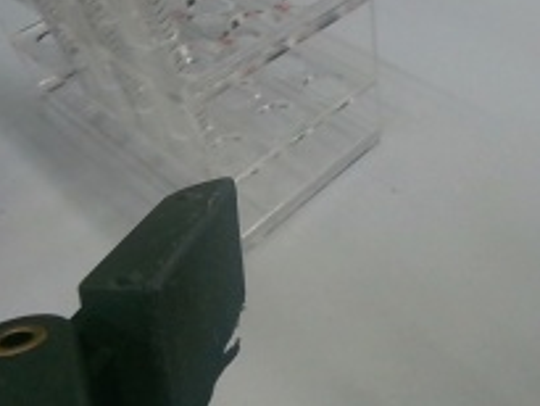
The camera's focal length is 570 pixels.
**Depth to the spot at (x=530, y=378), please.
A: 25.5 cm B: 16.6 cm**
B

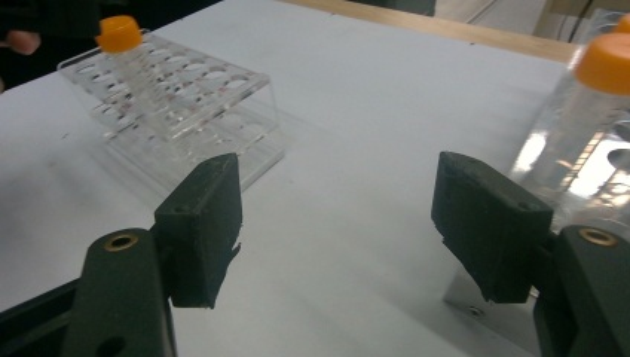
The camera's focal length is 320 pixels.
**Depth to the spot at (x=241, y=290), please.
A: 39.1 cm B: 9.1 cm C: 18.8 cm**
C

